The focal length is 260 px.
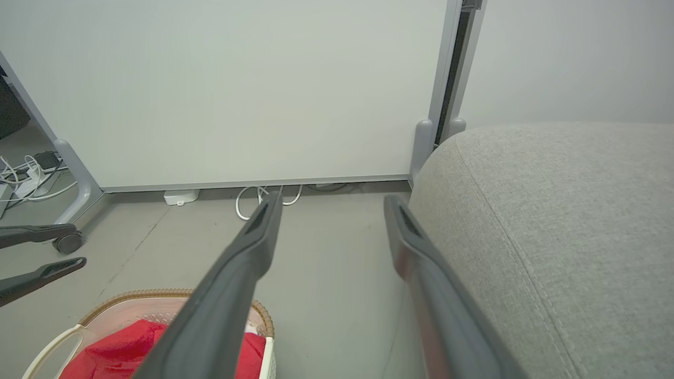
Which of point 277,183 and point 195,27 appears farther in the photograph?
point 277,183

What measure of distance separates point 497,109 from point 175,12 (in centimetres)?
73.4

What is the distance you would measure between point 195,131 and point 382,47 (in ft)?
1.614

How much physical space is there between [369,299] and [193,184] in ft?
1.927

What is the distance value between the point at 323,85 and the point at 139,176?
59.6 cm

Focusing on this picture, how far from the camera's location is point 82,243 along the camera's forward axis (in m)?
0.688

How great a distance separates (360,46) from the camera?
0.530 meters

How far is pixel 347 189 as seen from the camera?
0.825 meters

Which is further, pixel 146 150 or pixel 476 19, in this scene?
pixel 146 150

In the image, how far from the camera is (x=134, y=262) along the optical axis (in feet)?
2.080

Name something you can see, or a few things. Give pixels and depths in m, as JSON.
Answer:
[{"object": "black caster", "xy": [66, 241], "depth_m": 0.650}]

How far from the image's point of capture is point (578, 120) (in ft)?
2.007

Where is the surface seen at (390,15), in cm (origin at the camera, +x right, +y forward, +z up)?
(11.1, 49.7, 33.8)

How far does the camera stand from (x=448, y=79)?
58.3 cm

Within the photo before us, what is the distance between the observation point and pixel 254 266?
0.079 metres

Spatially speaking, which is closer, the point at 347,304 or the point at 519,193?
the point at 519,193

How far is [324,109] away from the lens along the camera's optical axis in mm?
614

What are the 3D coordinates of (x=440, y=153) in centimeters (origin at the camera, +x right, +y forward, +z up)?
(15.6, 37.8, 5.0)
